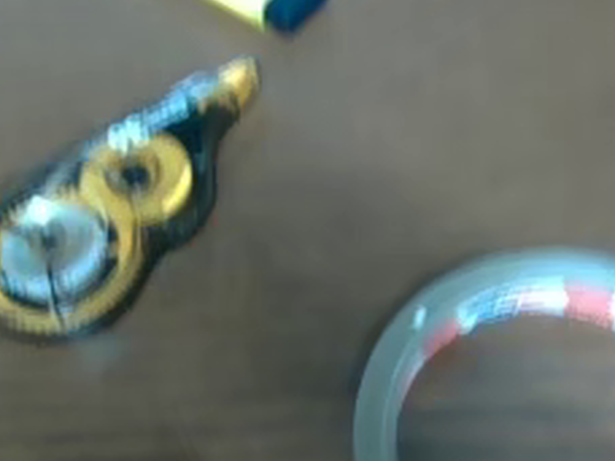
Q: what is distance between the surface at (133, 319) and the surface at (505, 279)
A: My estimate is 3.7in.
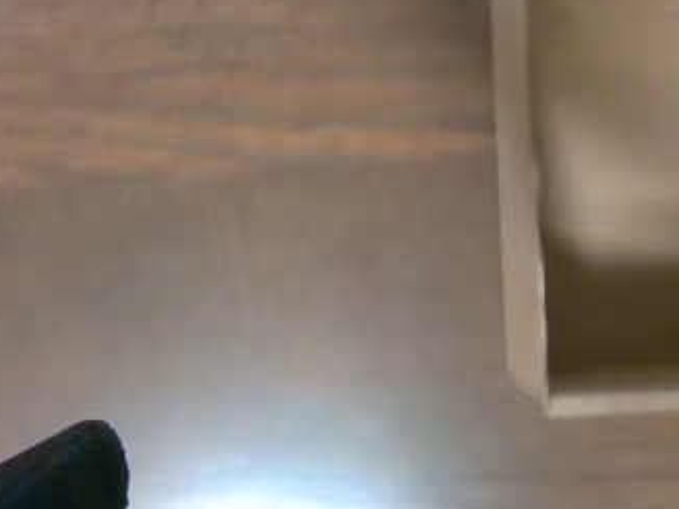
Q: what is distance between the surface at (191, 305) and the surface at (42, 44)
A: My estimate is 6.2in.
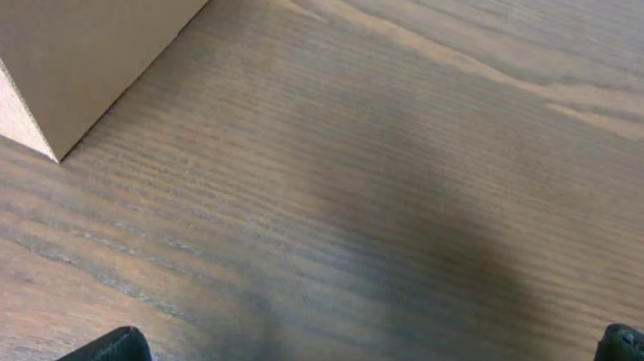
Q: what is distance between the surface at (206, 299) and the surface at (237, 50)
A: My estimate is 5.0in.
